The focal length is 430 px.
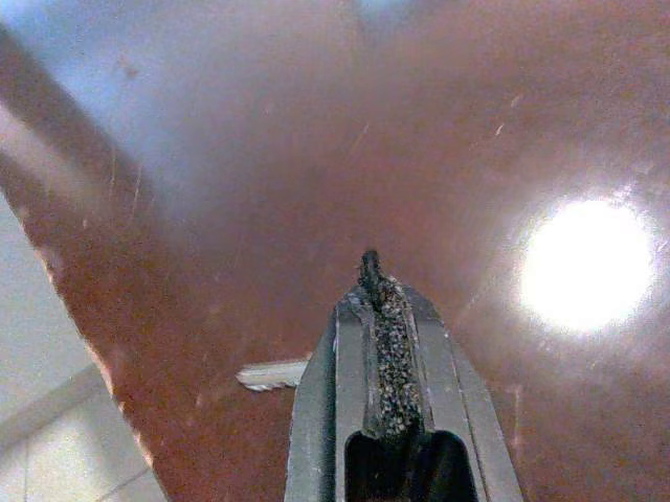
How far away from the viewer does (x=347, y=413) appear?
69 millimetres

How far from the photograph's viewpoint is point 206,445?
0.12 metres

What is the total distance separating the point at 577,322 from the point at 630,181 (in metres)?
0.05

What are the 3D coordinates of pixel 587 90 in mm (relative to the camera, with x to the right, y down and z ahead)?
(88, -54, 147)

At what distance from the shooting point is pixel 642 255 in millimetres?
111

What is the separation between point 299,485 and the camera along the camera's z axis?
62 millimetres

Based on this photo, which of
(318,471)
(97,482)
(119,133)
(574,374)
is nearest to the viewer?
(318,471)

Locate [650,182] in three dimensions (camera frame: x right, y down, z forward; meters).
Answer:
(0.091, -0.018, 0.121)

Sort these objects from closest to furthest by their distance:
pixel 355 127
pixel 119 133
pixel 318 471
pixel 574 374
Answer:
pixel 318 471
pixel 574 374
pixel 355 127
pixel 119 133

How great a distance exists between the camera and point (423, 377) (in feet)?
0.24

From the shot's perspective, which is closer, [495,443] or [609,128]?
[495,443]

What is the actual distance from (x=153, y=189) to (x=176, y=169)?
0.01m

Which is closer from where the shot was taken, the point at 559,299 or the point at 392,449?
the point at 392,449

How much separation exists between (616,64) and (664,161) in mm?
47

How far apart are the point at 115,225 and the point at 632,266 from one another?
211 millimetres

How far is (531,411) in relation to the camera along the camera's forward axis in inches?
3.98

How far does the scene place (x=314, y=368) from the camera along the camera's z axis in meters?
0.08

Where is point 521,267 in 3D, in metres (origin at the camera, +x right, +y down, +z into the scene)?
(0.054, 0.006, 0.121)

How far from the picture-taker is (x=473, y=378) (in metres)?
0.07

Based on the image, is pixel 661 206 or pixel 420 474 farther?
pixel 661 206

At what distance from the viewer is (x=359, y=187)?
161 millimetres

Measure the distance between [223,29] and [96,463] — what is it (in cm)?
91.9
